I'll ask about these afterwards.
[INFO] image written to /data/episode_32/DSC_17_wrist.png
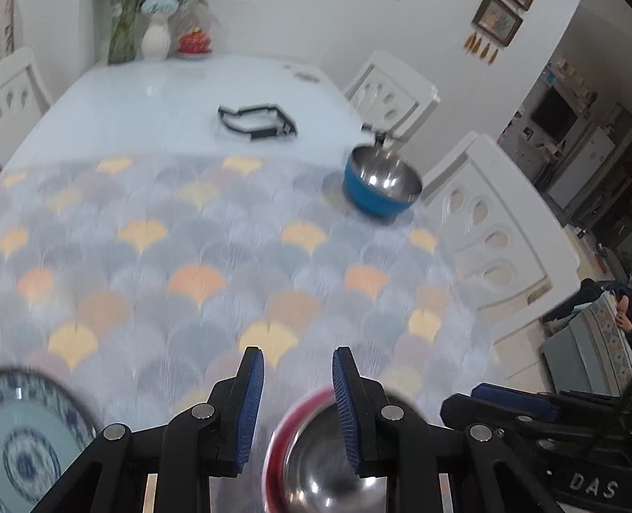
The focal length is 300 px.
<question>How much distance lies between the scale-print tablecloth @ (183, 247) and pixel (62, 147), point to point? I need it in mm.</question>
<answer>341 mm</answer>
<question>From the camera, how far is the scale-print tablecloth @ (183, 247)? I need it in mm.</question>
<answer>296 mm</answer>
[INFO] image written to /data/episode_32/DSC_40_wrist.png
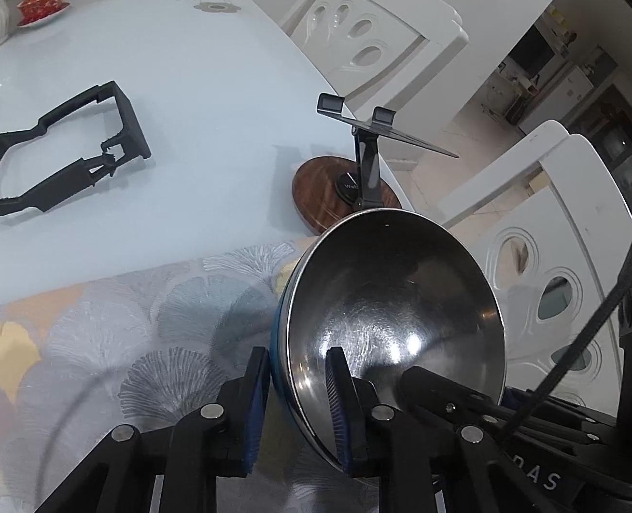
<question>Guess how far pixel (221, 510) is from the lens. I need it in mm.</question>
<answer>97 mm</answer>
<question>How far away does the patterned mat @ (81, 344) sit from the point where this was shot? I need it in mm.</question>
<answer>107 mm</answer>
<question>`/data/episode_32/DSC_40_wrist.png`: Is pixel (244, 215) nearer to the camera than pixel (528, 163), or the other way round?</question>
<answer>pixel (244, 215)</answer>
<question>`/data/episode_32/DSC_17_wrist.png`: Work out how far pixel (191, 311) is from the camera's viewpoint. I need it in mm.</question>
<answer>257 mm</answer>
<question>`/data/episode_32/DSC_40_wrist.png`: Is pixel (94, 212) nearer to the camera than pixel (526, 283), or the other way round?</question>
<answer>pixel (94, 212)</answer>
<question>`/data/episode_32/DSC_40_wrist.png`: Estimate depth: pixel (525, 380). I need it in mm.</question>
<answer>228 mm</answer>
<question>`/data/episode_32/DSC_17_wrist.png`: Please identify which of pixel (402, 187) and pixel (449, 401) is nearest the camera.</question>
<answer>pixel (449, 401)</answer>
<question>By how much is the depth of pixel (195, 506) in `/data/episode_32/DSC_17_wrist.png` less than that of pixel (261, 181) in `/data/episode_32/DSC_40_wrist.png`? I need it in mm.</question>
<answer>170 mm</answer>
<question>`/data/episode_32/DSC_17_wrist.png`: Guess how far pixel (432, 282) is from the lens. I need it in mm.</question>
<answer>383 mm</answer>
